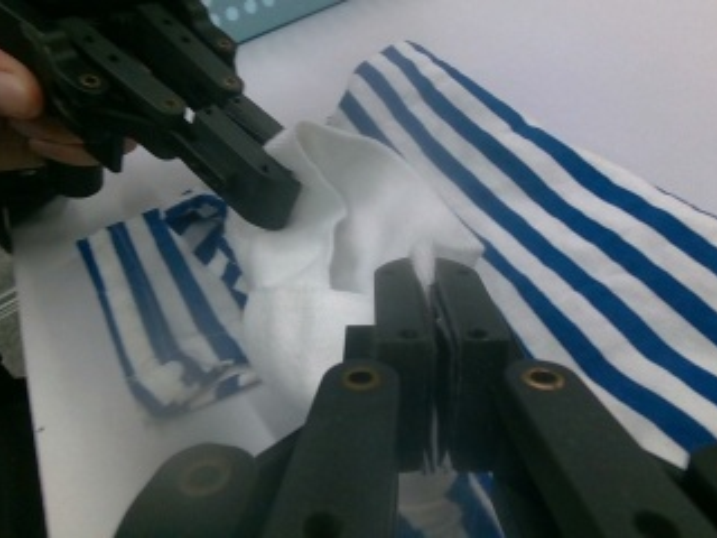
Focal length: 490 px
Query: What's the depth to the spot at <697, 312> in cm? No need to be exact. Answer in a sentence.
Result: Looking through the camera, the spot at <697, 312> is about 16 cm away.
Query: The spot at <449, 341>: less than 20 cm from camera? Return a boolean.
Result: true
Query: How far apart are the spot at <509, 23> and the spot at <608, 63> in real space, point to point in cm? No need to be exact. Answer in a sentence.
Result: The direct distance between the spot at <509, 23> and the spot at <608, 63> works out to 8 cm.
Query: Say whether the spot at <149, 357> is located less than 8 cm from the camera that shot this. Return a boolean.
Result: false
Query: Find the depth of the spot at <169, 424>. (in cm) No need to be exact. Answer in a sentence.
Result: The picture puts the spot at <169, 424> at a depth of 18 cm.
